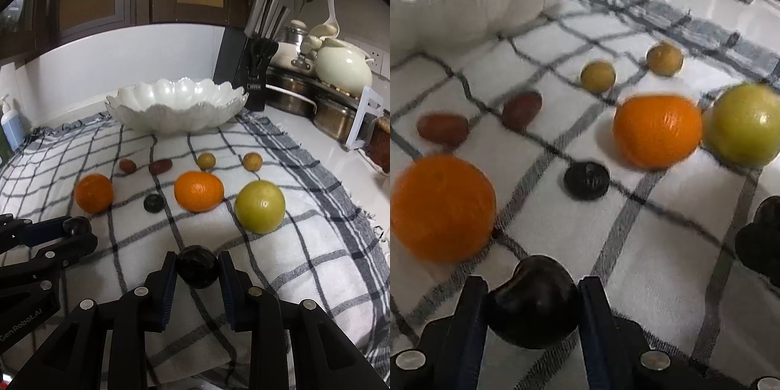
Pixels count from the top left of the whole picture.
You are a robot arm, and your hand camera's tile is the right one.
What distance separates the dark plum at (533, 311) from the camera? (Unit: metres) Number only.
0.11
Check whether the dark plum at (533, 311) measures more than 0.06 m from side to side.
no
